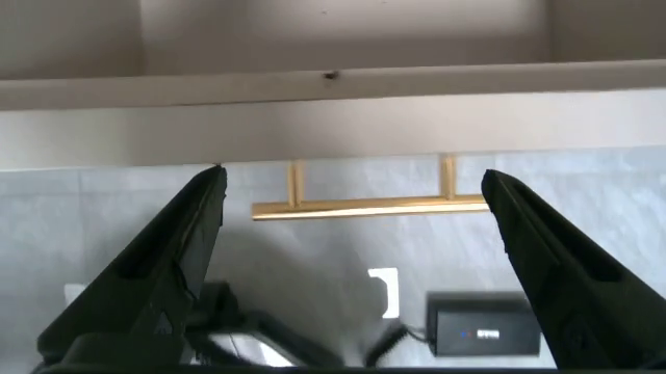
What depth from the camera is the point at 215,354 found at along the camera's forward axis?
1.327 ft

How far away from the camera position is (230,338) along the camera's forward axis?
1.337 ft
